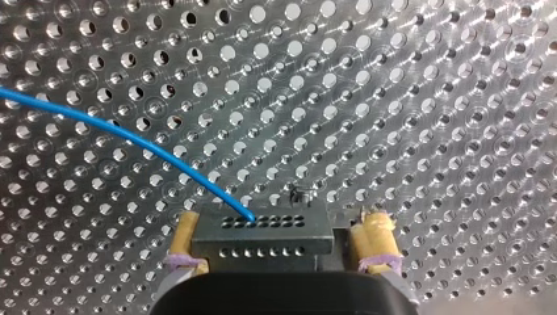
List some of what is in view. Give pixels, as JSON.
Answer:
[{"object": "black connector", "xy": [263, 236]}]

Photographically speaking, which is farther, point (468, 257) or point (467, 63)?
point (468, 257)

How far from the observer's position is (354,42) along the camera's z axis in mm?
234

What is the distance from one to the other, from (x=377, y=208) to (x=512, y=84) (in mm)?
114

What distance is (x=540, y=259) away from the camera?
0.292 m

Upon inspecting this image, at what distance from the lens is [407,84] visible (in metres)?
0.244

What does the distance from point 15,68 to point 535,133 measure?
328 millimetres

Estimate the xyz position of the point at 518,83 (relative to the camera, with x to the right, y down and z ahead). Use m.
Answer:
(0.146, -0.052, 0.243)

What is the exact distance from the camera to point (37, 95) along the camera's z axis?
0.816 ft

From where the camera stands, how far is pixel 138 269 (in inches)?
11.91

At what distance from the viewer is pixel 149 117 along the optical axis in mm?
253

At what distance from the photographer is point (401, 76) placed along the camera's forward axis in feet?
0.794

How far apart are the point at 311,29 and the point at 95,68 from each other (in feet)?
0.437

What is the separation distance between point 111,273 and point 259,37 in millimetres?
209

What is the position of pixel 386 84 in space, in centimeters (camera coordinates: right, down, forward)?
(6.6, -5.2, 24.4)

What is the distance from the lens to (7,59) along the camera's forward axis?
0.787ft
